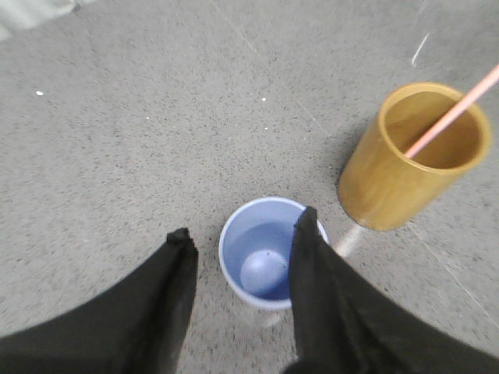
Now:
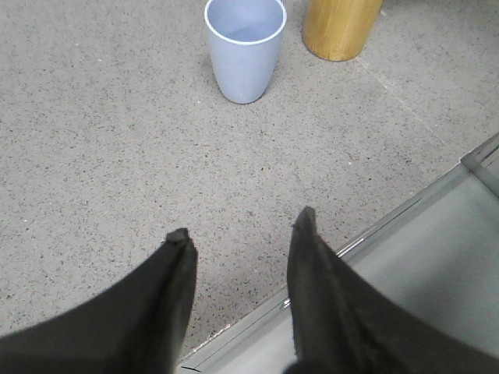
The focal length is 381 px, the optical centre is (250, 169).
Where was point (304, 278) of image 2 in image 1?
on the gripper
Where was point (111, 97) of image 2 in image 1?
hidden
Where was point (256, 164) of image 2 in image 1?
out of view
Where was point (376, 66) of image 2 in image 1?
[433, 236]
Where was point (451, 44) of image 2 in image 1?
out of view
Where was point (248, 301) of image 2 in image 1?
out of view
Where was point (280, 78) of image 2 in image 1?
hidden
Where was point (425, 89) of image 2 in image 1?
[498, 271]
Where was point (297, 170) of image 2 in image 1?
out of view
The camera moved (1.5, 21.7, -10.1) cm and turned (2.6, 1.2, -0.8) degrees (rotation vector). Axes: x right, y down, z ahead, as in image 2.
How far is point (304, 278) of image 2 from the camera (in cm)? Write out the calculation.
Match in image 1: it moves with the camera, so can't triangulate
Depth: about 10.9 cm
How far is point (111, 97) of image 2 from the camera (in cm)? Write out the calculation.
Match in image 1: hidden, so can't triangulate
Depth: about 44.6 cm
